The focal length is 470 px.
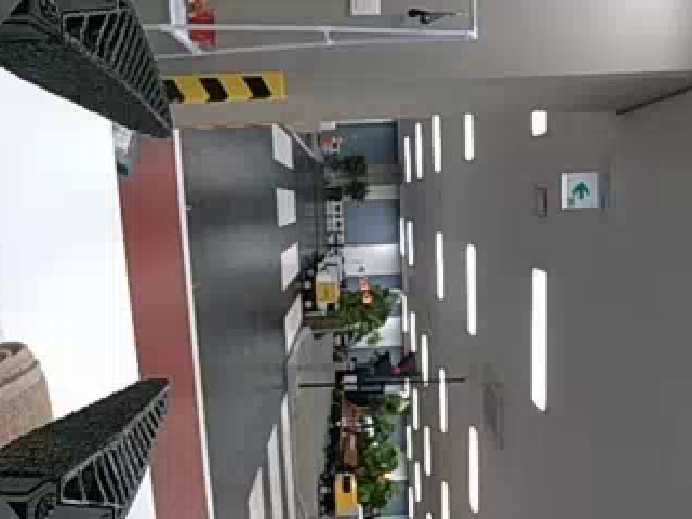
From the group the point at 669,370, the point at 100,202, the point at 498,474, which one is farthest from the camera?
the point at 498,474

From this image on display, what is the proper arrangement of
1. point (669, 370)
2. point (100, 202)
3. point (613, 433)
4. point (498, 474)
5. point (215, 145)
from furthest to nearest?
point (498, 474)
point (215, 145)
point (613, 433)
point (669, 370)
point (100, 202)

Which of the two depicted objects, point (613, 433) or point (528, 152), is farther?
point (528, 152)

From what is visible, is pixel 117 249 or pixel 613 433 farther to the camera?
pixel 613 433

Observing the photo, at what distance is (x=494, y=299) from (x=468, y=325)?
1.430 meters

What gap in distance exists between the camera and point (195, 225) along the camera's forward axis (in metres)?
3.400

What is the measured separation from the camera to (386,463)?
10722 mm

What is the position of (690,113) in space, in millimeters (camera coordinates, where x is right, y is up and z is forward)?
(1643, 697, 2168)

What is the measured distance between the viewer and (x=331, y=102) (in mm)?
2302

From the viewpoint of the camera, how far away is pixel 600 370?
3.156 metres

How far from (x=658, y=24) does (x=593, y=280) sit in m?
1.739

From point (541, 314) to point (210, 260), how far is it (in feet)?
9.259

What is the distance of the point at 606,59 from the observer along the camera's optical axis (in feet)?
6.381

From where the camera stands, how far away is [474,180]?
6221 mm

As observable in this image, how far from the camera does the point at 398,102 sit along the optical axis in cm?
236.6

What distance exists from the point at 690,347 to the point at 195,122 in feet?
9.252

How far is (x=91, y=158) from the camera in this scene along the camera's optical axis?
503 millimetres

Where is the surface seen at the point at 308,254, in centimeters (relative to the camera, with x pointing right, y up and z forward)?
(-80.9, 11.8, 1011.4)

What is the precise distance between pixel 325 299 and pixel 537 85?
721.3 centimetres

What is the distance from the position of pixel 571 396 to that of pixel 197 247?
3069 millimetres

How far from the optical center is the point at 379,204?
1180.1 cm

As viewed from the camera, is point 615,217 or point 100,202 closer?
point 100,202

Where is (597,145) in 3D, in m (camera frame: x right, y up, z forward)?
(1.668, 0.753, 3.043)
